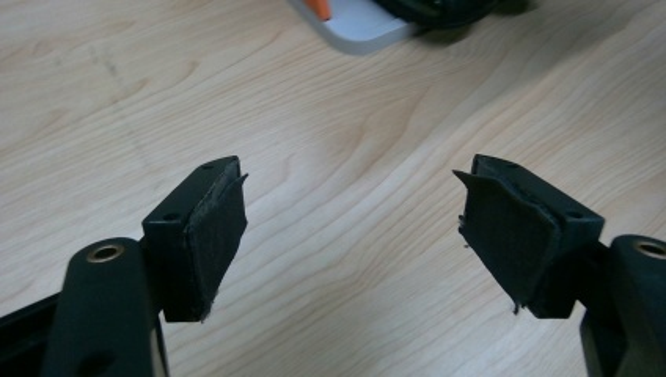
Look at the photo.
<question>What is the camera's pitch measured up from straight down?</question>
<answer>29°</answer>
